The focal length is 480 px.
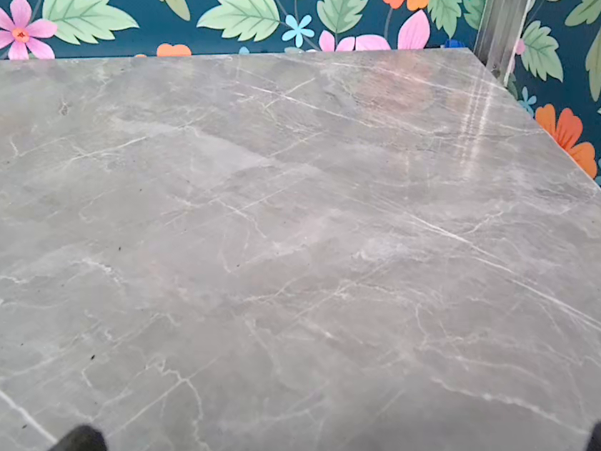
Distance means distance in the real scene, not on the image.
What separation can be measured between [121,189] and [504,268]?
23.6 cm

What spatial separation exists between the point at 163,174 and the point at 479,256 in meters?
0.205

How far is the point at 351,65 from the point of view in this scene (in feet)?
1.443

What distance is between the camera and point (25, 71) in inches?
16.16

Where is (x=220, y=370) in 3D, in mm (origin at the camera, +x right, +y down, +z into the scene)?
(-34, 59, 226)

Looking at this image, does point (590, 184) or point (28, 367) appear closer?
point (28, 367)

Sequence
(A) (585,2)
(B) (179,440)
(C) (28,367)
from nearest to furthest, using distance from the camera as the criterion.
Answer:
(B) (179,440)
(C) (28,367)
(A) (585,2)

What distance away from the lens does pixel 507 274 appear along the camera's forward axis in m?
0.268

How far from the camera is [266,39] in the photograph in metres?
0.481

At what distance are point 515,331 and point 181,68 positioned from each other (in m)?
0.334

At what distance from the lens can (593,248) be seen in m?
0.281

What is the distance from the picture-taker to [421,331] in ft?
0.789

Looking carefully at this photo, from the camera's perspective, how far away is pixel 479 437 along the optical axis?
8.10 inches

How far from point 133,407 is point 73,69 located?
0.303 meters

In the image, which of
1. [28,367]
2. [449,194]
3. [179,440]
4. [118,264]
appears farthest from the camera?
[449,194]

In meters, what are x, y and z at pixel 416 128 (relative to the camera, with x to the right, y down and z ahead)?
(0.094, -0.073, 0.368)

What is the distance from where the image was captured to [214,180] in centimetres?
31.8

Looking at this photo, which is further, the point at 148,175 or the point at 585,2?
the point at 585,2

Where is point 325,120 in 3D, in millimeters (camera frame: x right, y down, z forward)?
(22, -79, 373)

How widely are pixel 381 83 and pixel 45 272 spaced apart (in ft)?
0.960

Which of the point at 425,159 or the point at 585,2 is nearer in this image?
the point at 425,159

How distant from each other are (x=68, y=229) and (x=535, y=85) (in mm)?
443

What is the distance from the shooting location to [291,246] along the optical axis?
0.279 metres
